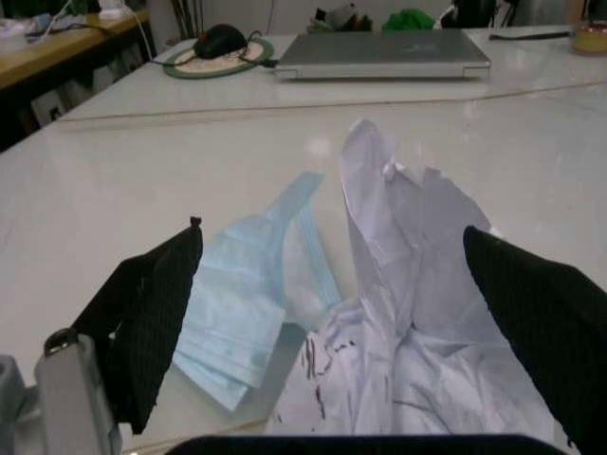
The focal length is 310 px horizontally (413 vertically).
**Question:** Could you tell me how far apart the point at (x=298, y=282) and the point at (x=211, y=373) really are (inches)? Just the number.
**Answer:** 2.4

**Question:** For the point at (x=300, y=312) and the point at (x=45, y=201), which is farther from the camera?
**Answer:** point at (x=45, y=201)

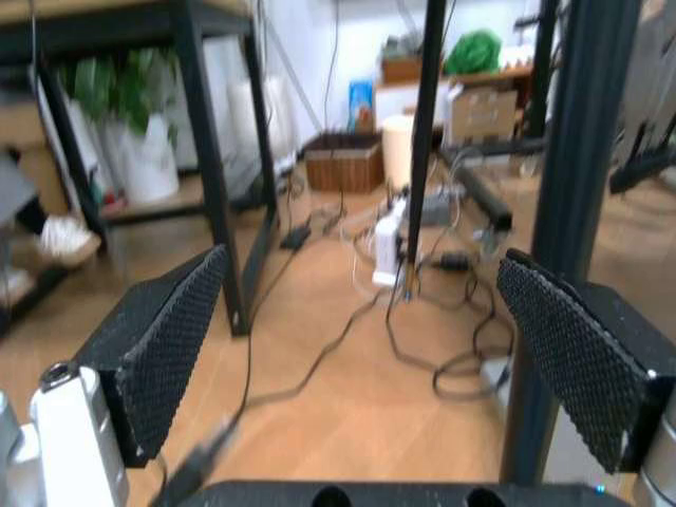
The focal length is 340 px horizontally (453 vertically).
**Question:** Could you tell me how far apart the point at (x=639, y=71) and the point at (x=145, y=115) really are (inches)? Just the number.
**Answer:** 91.0

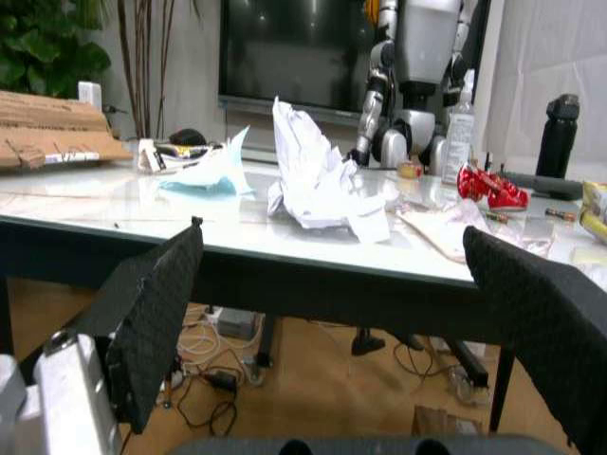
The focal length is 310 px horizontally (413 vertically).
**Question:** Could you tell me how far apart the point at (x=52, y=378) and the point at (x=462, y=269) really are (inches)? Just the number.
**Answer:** 11.1

